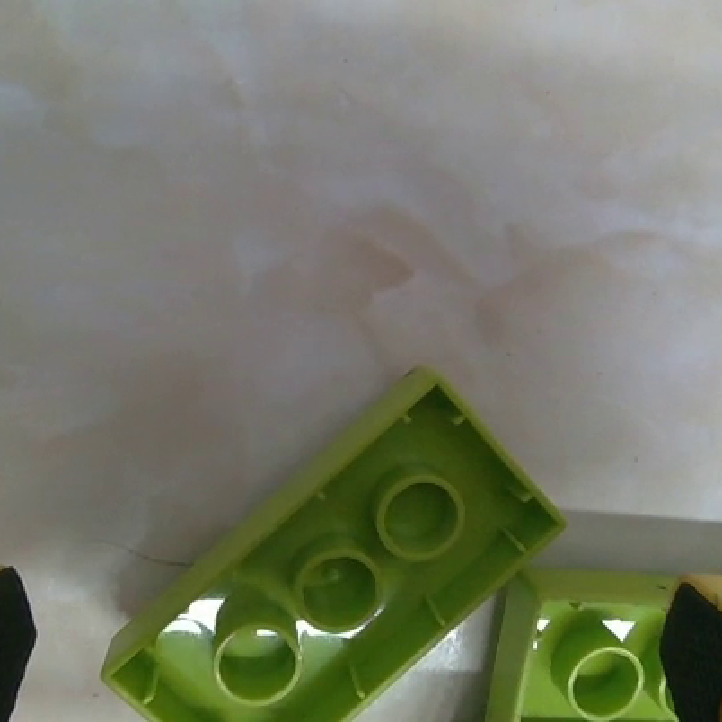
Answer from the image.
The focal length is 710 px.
| the green lego located at (412, 516) distance (gripper tips) | 0.020 metres. |
